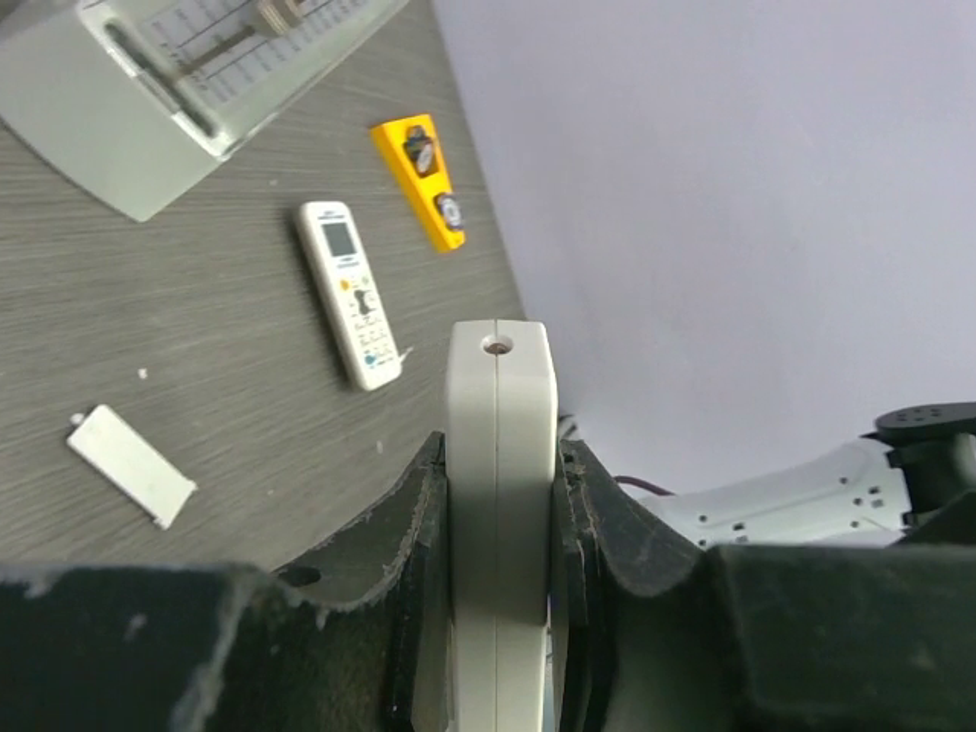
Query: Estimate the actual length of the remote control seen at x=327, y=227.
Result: I'd put the remote control seen at x=327, y=227 at 13.0 centimeters.
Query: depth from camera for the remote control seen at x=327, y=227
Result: 44.1 centimeters.
